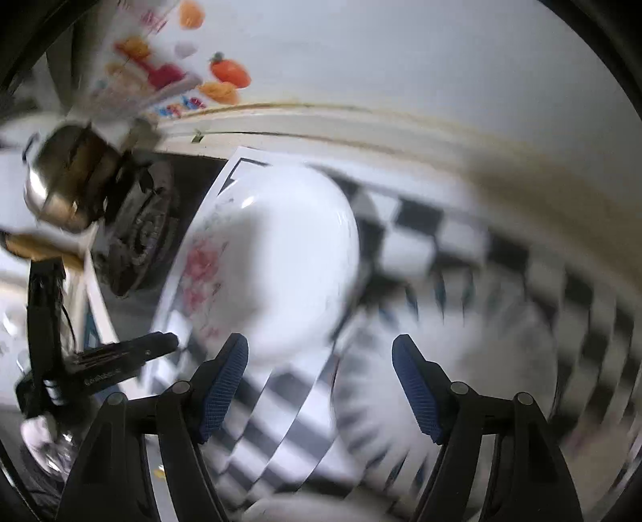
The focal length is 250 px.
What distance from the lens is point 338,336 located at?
0.203 metres

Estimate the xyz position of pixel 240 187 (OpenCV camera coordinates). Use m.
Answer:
(-0.094, -0.101, 0.266)

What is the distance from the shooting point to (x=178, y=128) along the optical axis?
0.384 m

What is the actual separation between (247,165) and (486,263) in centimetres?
29.3

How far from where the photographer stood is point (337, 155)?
0.792 feet

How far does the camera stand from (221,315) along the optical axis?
257 mm

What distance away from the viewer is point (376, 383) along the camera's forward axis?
18.1cm

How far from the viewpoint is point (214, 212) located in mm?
281

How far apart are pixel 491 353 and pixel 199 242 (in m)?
0.333

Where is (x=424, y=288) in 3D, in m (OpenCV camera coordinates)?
(0.083, 0.012, 0.183)

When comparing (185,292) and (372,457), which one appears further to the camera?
(185,292)

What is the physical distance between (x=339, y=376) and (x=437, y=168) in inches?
8.02

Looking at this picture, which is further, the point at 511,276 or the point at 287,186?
the point at 287,186

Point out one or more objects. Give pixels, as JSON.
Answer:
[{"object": "blurred blue-leaf plate", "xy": [441, 361]}, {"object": "brassy metal pot", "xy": [68, 188]}]

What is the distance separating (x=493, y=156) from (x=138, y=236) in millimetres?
496

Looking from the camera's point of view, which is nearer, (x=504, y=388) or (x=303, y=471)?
(x=504, y=388)

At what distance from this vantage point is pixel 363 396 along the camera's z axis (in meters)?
0.183

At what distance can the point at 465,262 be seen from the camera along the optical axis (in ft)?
0.568
